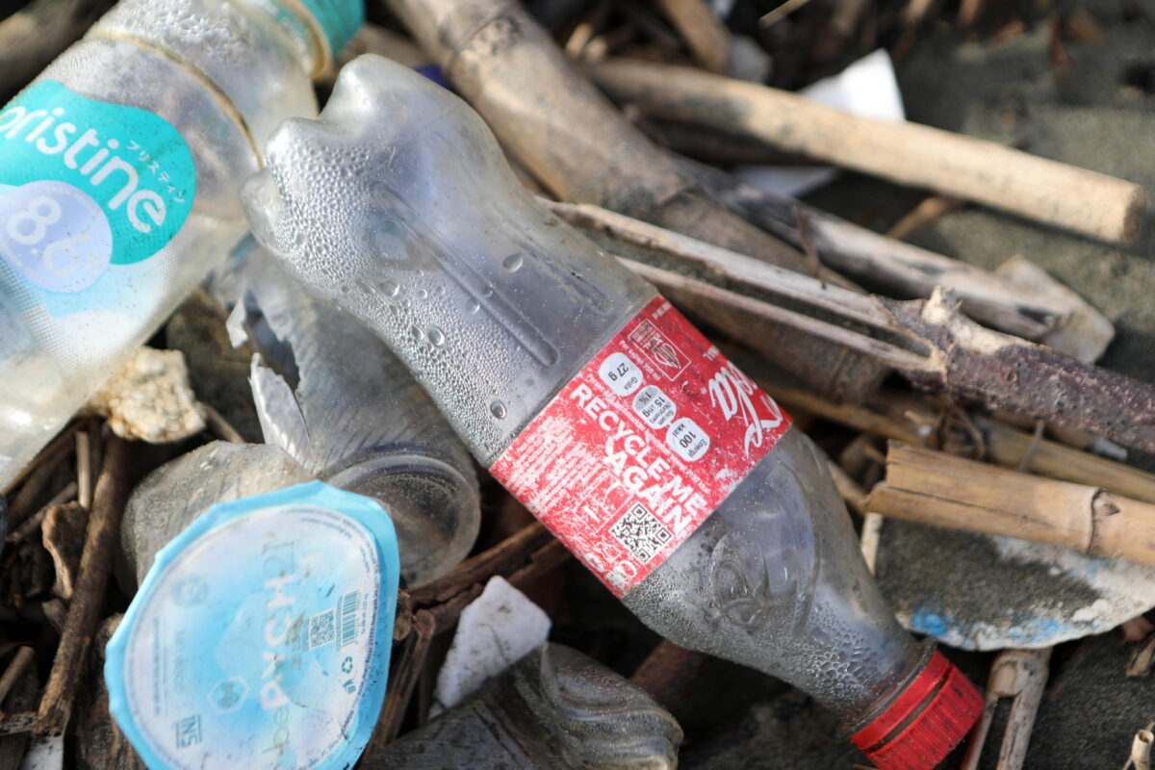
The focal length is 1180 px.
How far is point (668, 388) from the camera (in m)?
0.21
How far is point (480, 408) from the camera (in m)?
0.22
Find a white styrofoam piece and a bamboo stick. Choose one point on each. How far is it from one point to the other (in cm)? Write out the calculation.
White styrofoam piece: pixel (849, 96), depth ≈ 30.3 cm
Bamboo stick: pixel (889, 259), depth ≈ 26.8 cm
Difference in the image plane ≈ 4.6 cm
Depth difference = 30.3 - 26.8 = 3.5 cm
Total distance = sqrt(difference in the image plane^2 + depth difference^2) = sqrt(4.6^2 + 3.5^2) = 5.8 cm
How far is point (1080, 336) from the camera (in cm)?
26.5
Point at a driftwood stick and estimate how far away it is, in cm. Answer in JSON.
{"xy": [885, 146], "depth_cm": 28.2}
